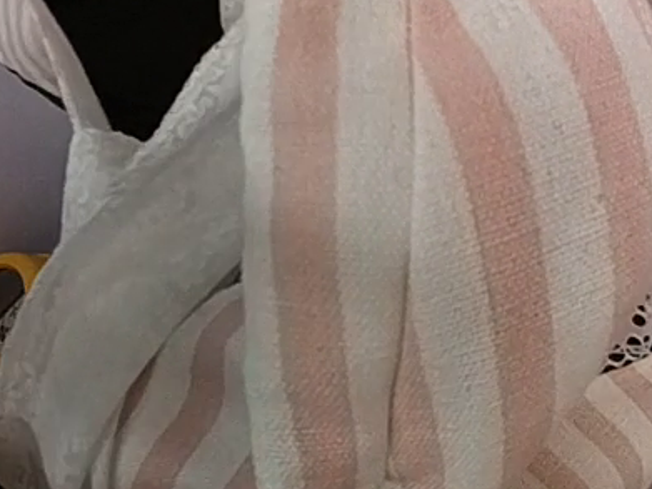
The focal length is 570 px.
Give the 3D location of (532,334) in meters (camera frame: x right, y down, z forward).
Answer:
(0.036, 0.016, 0.094)

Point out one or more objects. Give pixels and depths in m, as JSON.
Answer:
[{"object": "striped fabric sleeve", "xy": [349, 229], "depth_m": 0.089}]

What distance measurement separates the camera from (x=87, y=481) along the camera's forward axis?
110 mm

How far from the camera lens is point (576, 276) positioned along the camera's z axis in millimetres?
94

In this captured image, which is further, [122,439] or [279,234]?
[122,439]

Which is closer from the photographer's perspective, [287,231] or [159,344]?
[287,231]

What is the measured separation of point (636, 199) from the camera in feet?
0.311

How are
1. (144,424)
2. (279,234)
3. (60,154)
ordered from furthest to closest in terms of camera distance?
(60,154), (144,424), (279,234)

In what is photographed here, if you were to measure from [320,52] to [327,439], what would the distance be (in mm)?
62

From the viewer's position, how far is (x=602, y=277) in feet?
0.311

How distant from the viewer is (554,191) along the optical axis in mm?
92

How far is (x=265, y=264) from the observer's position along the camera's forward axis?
87mm

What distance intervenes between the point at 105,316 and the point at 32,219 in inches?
20.56

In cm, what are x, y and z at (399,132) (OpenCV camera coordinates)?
(1.2, -1.8, 9.0)

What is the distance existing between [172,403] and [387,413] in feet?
0.143

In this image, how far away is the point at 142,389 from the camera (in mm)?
111

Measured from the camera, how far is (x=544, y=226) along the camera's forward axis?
0.302 ft
